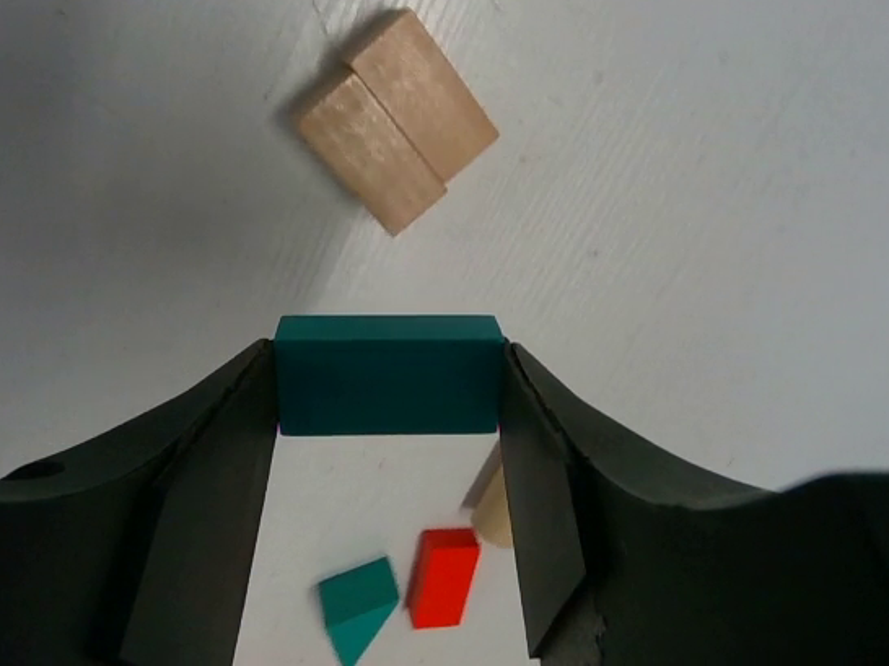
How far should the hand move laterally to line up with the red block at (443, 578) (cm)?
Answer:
Right 1.9 centimetres
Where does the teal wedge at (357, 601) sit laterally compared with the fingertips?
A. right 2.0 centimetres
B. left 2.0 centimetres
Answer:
B. left 2.0 centimetres
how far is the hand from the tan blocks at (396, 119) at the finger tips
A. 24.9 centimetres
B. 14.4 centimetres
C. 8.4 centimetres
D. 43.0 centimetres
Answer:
C. 8.4 centimetres
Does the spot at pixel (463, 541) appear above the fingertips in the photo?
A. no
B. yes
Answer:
A. no
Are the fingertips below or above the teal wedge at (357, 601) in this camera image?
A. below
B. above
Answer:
B. above
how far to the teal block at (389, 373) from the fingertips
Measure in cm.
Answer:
1.3 centimetres
